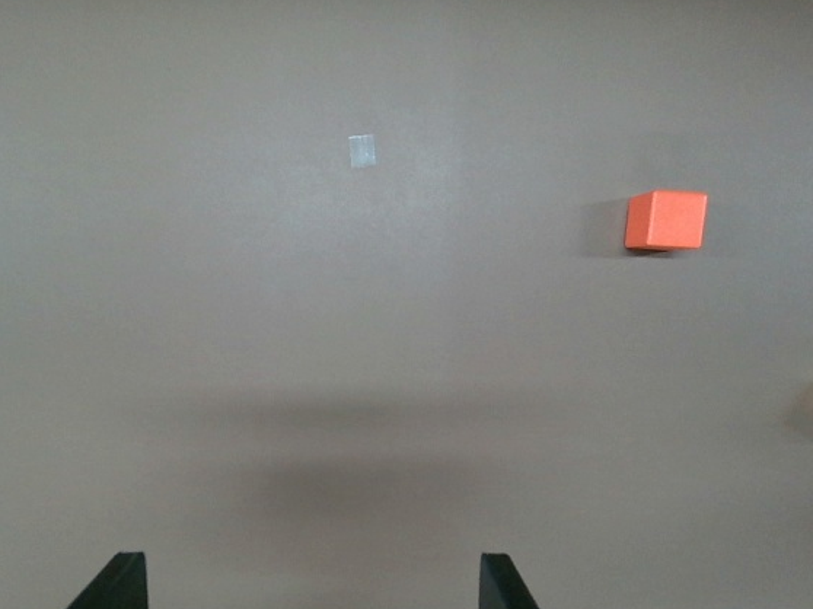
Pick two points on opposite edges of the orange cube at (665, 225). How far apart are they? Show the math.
Actual span ≈ 5.2 cm
Edge pixels: (664, 249), (668, 189)
Apparent span = √((668 − 664)² + (249 − 189)²) = 60 px
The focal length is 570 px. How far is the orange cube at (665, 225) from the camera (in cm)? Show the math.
Distance from the camera = focal length × actual span ÷ apparent span = 570 × 5.2 ÷ 60 = 49.4 cm
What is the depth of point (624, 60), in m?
0.53
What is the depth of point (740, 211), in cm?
54.3
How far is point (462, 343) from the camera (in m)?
0.57
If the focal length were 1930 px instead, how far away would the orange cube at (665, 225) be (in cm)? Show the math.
Distance from the camera = focal length × actual span ÷ apparent span = 1930 × 5.2 ÷ 60 = 167.3 cm
